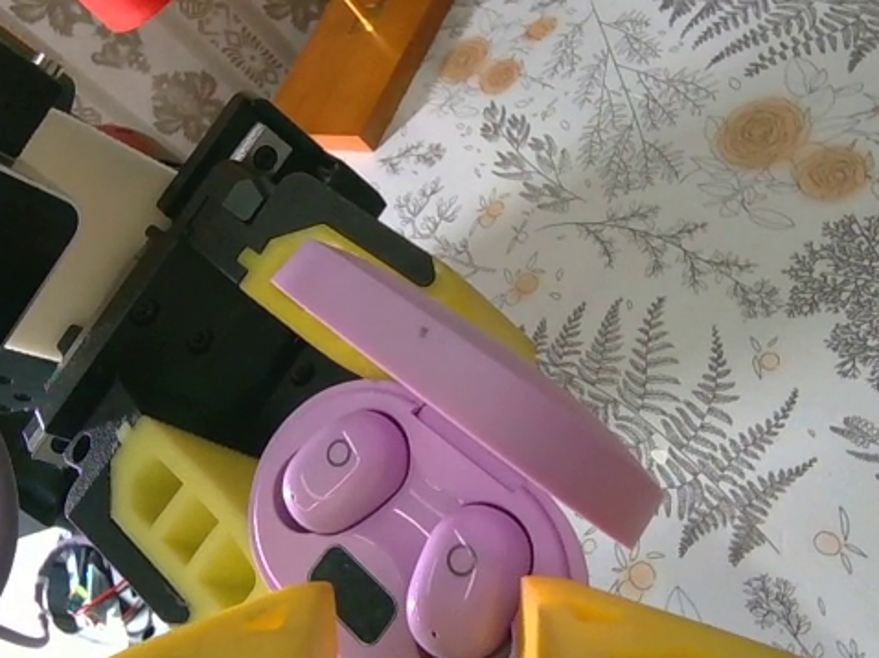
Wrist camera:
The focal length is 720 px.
Input: I'm the arm. In my wrist camera, how far is the earbud seen at (348, 469) above or below where I'm pointing? Answer in meters. Return JSON. Use signs: + is up.
Output: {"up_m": 0.008}
Input: How far to go forward till I'm level with the earbud seen at (348, 469)? Answer in meters. Return JSON.
Output: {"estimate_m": 0.021}
Input: Should the jaws be shifted right to match up with the earbud seen at (348, 469)? Return JSON.
Output: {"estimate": false}
